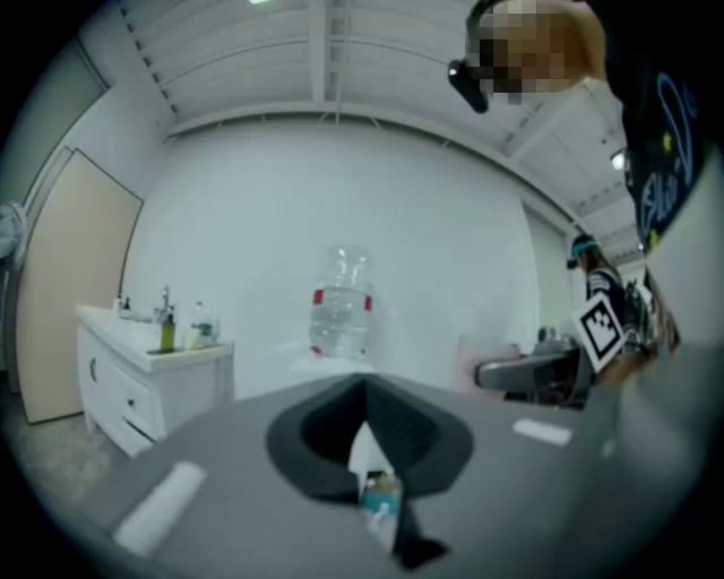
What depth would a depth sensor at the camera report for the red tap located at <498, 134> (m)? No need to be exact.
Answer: I can't see the red tap here.
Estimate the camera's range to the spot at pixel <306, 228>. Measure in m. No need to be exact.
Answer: 0.94 meters
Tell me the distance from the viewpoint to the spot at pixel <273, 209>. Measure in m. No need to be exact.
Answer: 0.93 meters
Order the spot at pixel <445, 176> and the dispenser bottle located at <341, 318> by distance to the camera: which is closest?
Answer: the dispenser bottle located at <341, 318>
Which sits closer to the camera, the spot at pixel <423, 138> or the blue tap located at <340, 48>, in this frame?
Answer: I don't see a blue tap.
